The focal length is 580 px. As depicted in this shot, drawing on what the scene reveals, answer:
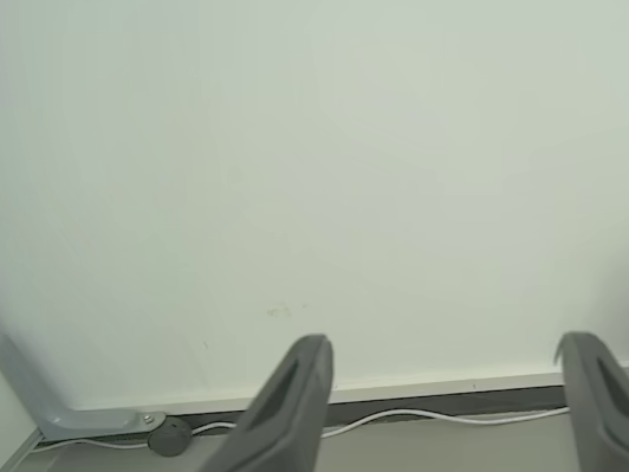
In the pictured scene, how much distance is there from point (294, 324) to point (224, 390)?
16.3 cm

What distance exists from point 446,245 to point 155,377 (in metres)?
0.46

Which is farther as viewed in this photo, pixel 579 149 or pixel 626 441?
pixel 579 149

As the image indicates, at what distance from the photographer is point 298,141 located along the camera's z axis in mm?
658

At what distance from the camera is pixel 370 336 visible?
742 mm

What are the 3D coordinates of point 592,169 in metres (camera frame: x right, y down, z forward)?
(0.292, -0.072, 0.586)

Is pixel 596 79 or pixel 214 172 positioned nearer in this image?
pixel 596 79

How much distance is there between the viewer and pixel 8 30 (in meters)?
0.68

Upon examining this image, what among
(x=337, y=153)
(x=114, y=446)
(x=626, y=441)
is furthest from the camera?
(x=114, y=446)

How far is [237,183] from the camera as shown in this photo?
2.291ft

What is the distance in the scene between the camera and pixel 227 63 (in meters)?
0.64

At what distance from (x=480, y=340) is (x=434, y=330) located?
0.06m

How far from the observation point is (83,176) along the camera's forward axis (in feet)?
2.42

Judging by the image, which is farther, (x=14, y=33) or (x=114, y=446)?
(x=114, y=446)

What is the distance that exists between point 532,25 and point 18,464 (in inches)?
32.86

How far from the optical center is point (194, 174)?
0.71m

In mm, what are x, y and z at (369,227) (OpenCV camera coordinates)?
(64, -9, 680)

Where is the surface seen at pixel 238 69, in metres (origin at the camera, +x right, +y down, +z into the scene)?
(-0.074, -0.168, 0.643)

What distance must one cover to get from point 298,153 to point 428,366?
0.31m

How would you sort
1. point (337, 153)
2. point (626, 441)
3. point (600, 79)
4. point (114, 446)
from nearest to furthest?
point (626, 441)
point (600, 79)
point (337, 153)
point (114, 446)

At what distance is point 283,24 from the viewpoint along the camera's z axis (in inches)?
24.12

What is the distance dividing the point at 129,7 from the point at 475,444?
0.61 m

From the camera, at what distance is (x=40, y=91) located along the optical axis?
2.313ft
